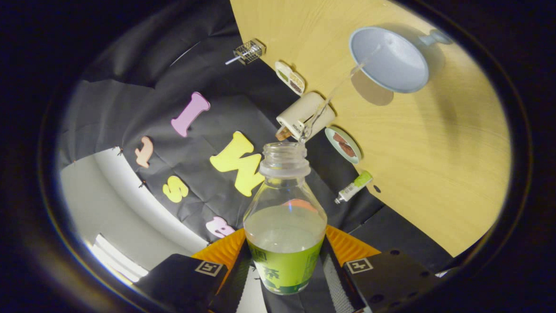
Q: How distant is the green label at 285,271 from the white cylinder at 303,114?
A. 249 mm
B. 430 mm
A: B. 430 mm
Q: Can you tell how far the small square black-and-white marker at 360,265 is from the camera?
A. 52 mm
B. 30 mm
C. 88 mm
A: A. 52 mm
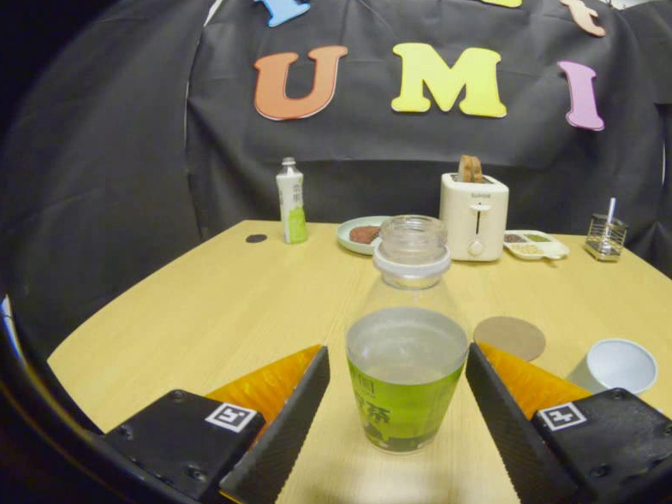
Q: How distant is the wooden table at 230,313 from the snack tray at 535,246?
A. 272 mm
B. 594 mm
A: B. 594 mm
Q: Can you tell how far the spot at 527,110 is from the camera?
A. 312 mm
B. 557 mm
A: B. 557 mm
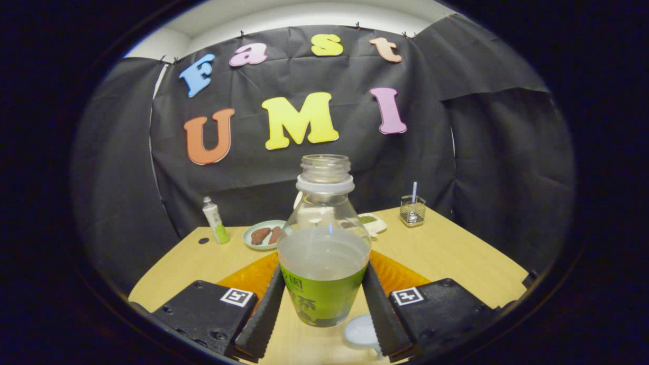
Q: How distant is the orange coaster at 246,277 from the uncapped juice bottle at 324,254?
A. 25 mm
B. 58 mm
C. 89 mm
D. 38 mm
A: B. 58 mm
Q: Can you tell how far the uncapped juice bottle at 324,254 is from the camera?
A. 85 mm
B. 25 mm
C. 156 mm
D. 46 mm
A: A. 85 mm
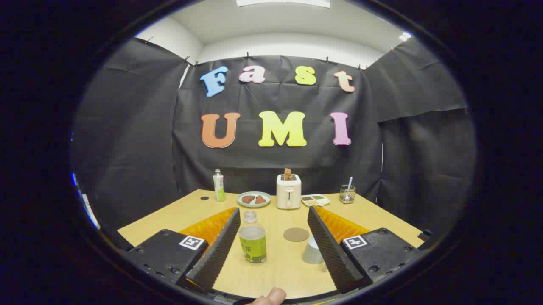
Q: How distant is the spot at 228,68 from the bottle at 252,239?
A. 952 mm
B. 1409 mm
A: B. 1409 mm
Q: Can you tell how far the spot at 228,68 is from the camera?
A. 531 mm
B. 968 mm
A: B. 968 mm
